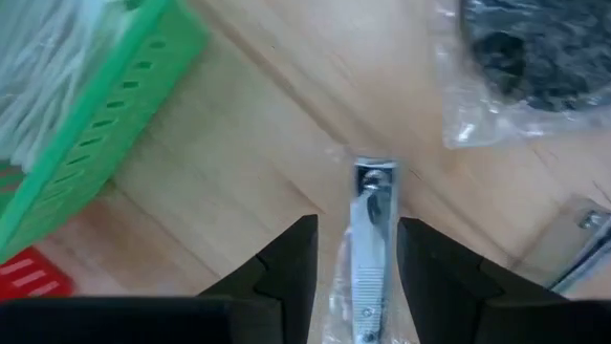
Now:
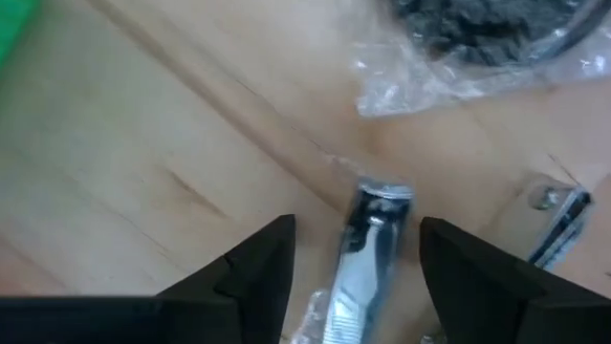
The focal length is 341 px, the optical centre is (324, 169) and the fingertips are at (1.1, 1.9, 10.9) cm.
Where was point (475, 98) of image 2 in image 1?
[537, 136]
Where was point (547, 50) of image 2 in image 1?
[599, 103]
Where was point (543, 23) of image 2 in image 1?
[597, 82]
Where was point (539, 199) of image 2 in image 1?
[582, 220]
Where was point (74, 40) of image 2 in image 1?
[226, 74]
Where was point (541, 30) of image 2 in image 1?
[595, 87]
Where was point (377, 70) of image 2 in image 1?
[460, 110]
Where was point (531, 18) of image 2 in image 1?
[589, 77]
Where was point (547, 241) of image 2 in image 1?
[588, 253]
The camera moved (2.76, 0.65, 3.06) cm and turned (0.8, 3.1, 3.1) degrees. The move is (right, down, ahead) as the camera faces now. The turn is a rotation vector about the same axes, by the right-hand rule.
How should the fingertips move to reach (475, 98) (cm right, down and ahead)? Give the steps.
In image 1: (537, 136)
Lens distortion: small
Corrected for the turn = (537, 136) rotated by (-0.8, -3.1, -3.1) degrees = (510, 131)
Shift in x = 510 - 475 = 35 px
Pixels from centre = 510 - 324 = 186 px
Depth = (focal length * move right - pixels from centre * move ahead) / shift = (341 * 2.76 - 186 * 3.06) / 35 = (941.16 - 569.16) / 35 = 372 / 35 = 10.6 cm
Right of the camera = (x - centre x) * depth / focal length = (475 - 324) * 10.6 / 341 = 4.7 cm
Down from the camera = (y - centre y) * depth / focal length = (98 - 169) * 10.6 / 341 = -2.2 cm
Offset = (right, down, depth) - fingertips = (4.7, -2.2, 10.6) - (1.1, 1.9, 10.9) = (3.6, -4.1, -0.3) cm
Would closing now pinch that exact spot? no
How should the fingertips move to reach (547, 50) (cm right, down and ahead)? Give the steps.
In image 1: (599, 103)
Lens distortion: small
Corrected for the turn = (599, 103) rotated by (-0.8, -3.1, -3.1) degrees = (565, 97)
Shift in y = 97 - 50 = 47 px
Pixels from centre = 97 - 169 = -72 px
Depth = (focal length * move down - pixels from centre * move ahead) / shift = (341 * 0.65 - (-72) * 3.06) / 47 = (221.65 - (-220.32)) / 47 = 441.97 / 47 = 9.4 cm
Right of the camera = (x - centre x) * depth / focal length = (547 - 324) * 9.4 / 341 = 6.1 cm
Down from the camera = (y - centre y) * depth / focal length = (50 - 169) * 9.4 / 341 = -3.3 cm
Offset = (right, down, depth) - fingertips = (6.1, -3.3, 9.4) - (1.1, 1.9, 10.9) = (5.0, -5.2, -1.5) cm
Would closing now pinch that exact spot? no
